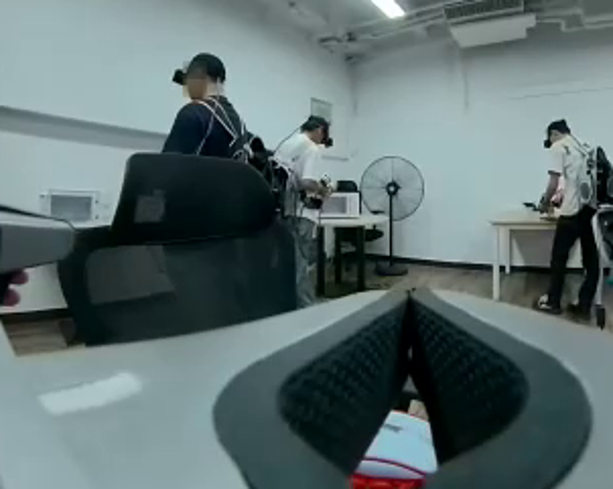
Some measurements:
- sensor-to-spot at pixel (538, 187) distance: 2.83 metres
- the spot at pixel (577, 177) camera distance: 1.65 metres
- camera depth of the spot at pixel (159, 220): 0.59 metres
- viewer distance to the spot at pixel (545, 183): 2.77 metres
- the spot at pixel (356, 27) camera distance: 3.06 metres
